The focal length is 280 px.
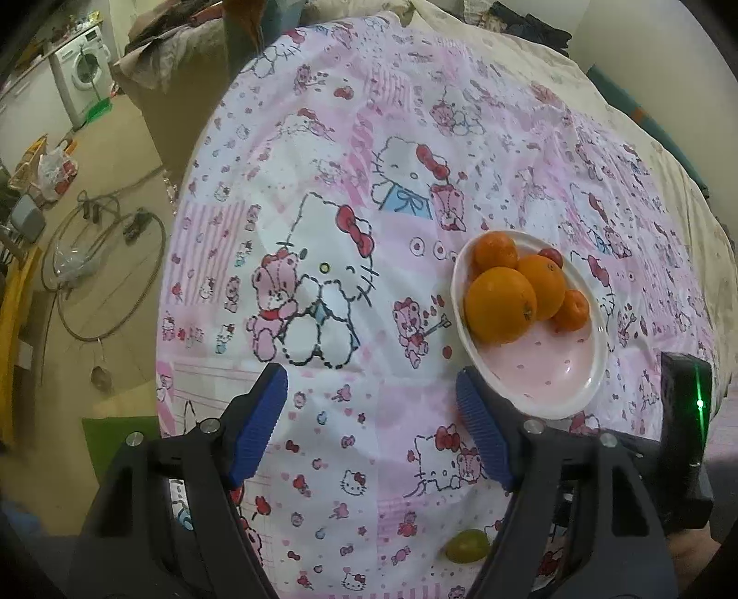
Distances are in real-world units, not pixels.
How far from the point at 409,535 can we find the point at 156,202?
3.744 ft

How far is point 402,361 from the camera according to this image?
205 millimetres

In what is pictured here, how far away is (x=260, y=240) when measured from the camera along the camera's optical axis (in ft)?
0.71

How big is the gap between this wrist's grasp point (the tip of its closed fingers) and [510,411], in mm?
68

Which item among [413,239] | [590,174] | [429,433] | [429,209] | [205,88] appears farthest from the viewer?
[205,88]

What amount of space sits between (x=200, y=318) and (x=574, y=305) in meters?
0.35

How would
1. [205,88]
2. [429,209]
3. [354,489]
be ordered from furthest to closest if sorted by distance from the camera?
1. [205,88]
2. [429,209]
3. [354,489]

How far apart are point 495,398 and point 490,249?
0.17 m

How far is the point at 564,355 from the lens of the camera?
0.24 m

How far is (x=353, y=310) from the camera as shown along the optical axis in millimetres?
202

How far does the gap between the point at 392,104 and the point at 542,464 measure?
1.422 feet

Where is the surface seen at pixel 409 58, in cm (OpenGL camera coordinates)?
(7.7, 46.9, -41.2)

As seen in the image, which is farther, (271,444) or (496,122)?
(496,122)

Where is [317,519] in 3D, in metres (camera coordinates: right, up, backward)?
(-0.034, -0.144, -0.138)

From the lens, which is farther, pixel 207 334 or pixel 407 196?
pixel 407 196

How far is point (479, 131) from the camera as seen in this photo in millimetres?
348

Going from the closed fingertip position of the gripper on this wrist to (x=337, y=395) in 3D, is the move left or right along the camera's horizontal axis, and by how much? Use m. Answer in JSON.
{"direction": "left", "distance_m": 0.021}

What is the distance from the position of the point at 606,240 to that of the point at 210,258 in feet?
1.74

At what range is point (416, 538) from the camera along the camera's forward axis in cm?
14.5

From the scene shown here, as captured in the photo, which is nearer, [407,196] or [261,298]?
[261,298]

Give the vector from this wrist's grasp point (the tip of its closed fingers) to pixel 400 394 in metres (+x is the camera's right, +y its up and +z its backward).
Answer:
(0.022, -0.036, -0.065)

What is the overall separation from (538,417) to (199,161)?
38.8cm

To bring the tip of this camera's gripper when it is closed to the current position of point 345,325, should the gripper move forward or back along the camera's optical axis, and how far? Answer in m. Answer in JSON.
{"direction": "forward", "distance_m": 0.064}

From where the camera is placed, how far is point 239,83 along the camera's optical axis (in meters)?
0.24

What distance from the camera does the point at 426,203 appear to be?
0.27 meters

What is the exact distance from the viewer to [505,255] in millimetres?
230

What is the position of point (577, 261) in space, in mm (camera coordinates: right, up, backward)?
(262, 44, -290)
